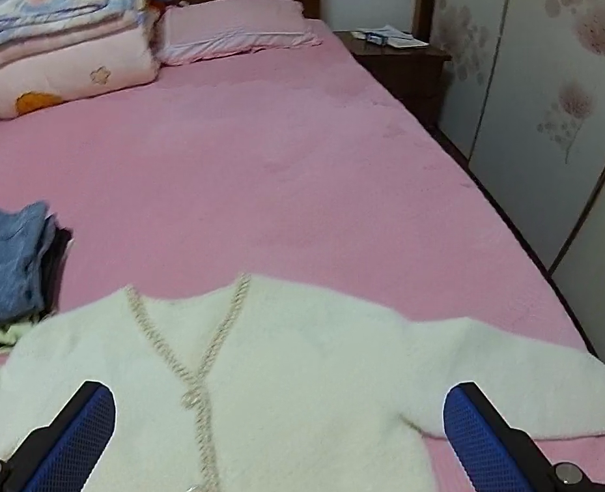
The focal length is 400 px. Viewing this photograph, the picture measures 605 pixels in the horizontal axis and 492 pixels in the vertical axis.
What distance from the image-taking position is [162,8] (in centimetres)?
144.4

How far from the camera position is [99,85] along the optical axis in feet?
3.697

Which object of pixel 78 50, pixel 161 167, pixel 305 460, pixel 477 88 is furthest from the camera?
pixel 477 88

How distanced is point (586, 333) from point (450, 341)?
107.5cm

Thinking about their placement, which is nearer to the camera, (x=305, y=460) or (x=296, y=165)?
(x=305, y=460)

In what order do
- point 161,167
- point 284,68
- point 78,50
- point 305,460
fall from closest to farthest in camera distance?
point 305,460
point 161,167
point 78,50
point 284,68

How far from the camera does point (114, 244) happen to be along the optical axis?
2.212 ft

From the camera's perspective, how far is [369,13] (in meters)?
1.803

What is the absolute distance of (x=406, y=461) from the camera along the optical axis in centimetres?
41.7

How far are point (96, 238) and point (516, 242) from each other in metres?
0.796

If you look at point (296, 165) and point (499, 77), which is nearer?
point (296, 165)

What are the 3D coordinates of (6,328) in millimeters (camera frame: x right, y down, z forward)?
(-456, 121, 492)

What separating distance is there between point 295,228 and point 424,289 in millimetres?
247

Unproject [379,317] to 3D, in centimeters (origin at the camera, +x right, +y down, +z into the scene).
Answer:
(11.1, 10.1, 56.3)

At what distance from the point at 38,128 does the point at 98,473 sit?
42.37 inches

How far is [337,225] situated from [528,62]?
118.3 cm

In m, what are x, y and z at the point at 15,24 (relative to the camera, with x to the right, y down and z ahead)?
(-0.879, -0.726, 0.891)

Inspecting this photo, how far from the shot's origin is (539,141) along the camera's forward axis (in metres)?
1.315

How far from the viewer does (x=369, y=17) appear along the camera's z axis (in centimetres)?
181.8

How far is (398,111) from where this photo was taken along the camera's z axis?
107.8cm

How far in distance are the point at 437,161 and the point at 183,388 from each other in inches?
28.67

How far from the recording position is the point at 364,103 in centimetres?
109.7

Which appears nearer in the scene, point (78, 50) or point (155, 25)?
point (78, 50)
